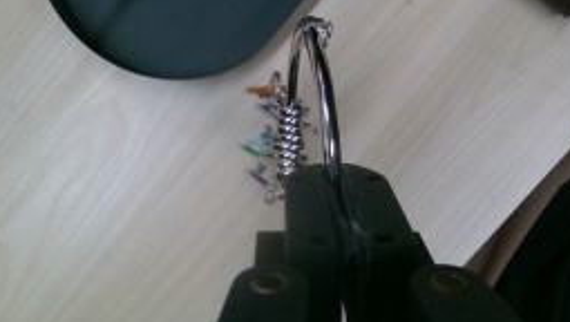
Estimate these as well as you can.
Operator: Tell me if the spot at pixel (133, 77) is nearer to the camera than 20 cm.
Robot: no
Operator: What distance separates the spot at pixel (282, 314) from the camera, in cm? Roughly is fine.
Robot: 6 cm
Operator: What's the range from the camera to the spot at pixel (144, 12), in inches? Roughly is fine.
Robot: 12 in
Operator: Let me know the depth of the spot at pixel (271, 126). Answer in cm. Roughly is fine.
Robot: 32 cm
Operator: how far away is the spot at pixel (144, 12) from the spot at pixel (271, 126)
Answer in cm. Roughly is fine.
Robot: 11 cm
